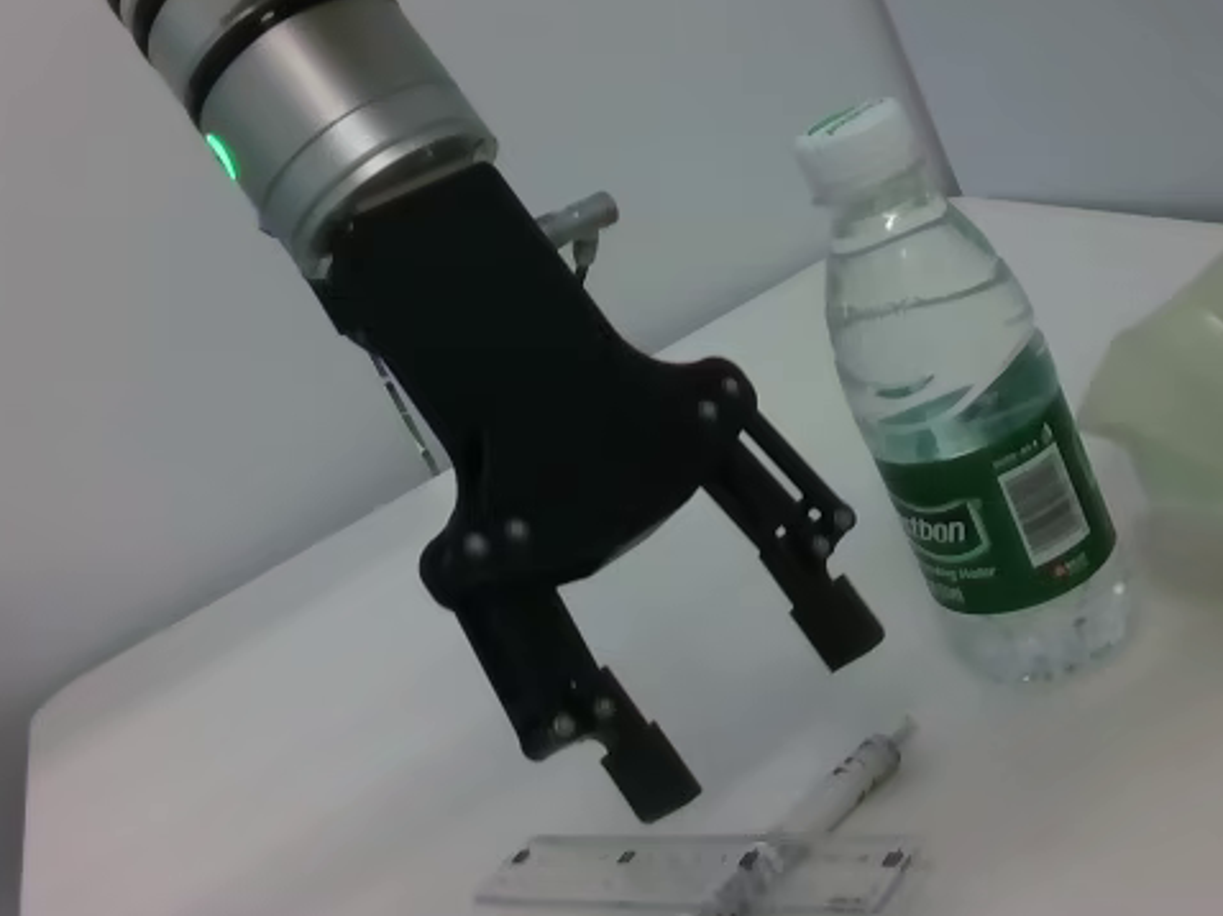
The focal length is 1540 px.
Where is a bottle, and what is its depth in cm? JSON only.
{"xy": [970, 469], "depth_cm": 43.7}
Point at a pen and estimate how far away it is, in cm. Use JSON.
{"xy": [796, 830], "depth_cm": 43.6}
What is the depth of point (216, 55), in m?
0.343
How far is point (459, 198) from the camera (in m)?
0.348
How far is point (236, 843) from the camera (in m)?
0.584
